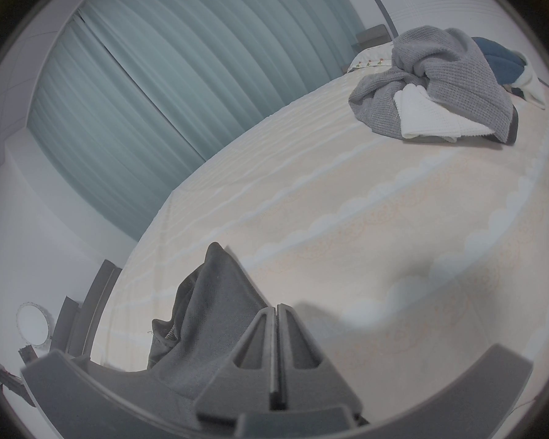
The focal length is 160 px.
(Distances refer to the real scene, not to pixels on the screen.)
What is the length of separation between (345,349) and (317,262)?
0.198 ft

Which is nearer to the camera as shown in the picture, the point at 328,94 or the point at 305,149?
the point at 305,149

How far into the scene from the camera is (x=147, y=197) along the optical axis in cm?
146.5

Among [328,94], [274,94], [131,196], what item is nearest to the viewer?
[328,94]

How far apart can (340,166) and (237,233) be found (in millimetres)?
147

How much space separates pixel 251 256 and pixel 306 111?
481 millimetres

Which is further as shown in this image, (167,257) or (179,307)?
(167,257)

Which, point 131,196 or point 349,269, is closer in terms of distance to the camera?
point 349,269

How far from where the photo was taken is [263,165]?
29.8cm

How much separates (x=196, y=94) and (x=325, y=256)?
4.627ft

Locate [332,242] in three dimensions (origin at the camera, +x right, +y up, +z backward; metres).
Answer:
(0.044, -0.017, -0.116)

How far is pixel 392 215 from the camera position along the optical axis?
0.331 feet

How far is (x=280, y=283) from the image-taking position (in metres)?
0.117

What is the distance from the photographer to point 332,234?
0.394 ft

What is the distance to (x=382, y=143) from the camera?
6.10 inches

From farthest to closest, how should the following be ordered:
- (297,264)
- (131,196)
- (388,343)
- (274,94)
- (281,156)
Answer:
(131,196) > (274,94) > (281,156) > (297,264) > (388,343)

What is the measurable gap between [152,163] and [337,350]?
177.2cm

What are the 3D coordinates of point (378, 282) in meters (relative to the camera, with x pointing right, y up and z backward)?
(0.062, -0.037, -0.080)

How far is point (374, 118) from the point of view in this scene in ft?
0.546

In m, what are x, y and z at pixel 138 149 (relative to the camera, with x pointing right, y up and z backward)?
(-1.247, 0.658, -1.122)

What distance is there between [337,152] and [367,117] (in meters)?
0.075

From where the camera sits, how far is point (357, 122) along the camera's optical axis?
216mm

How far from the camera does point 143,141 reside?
1088 millimetres
